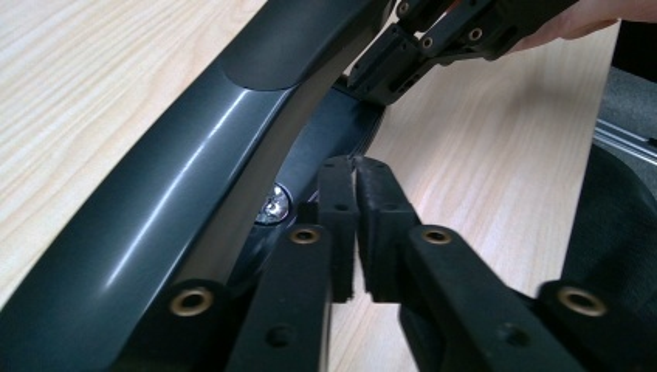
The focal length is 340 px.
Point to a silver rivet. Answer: column 273, row 206
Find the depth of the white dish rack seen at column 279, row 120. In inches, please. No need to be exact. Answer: I can't answer that: there isn't a white dish rack in the photo.
